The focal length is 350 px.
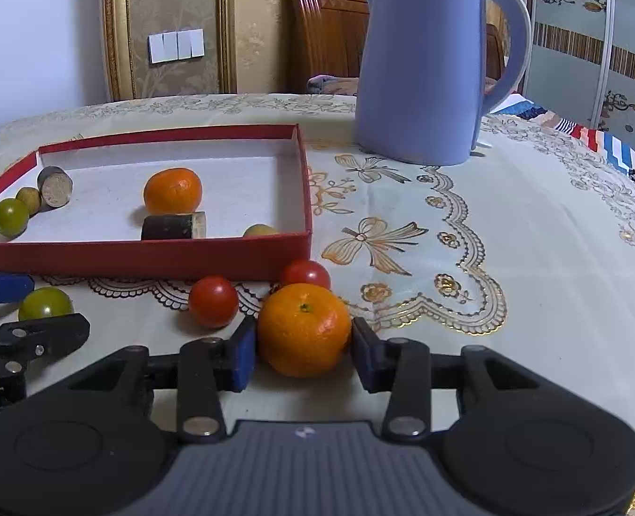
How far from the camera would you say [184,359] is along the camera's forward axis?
84 mm

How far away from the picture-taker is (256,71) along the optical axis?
1.110m

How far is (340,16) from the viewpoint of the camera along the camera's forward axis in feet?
3.646

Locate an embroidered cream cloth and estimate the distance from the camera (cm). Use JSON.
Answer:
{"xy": [502, 223], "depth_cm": 27.2}

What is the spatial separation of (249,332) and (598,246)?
31.7 centimetres

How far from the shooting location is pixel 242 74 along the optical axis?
3.544 ft

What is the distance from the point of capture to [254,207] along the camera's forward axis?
269 mm

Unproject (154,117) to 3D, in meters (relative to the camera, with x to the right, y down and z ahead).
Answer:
(-0.263, -0.226, 0.493)

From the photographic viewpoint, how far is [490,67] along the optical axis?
6.301 ft

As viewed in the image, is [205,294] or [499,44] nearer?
[205,294]

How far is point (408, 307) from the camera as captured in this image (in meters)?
0.192

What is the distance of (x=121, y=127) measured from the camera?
1.480 ft

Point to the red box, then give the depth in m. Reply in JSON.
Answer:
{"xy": [125, 254], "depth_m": 0.180}

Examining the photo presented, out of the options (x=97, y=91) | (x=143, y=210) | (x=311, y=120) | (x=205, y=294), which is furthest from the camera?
(x=97, y=91)

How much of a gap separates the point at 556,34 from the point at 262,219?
145.80 inches

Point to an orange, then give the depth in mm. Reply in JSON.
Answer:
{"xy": [305, 336], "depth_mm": 126}

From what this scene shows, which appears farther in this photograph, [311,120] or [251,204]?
[311,120]

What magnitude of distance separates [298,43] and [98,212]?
43.49 inches

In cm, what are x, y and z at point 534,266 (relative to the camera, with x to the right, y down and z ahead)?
(16.1, 0.8, 22.6)
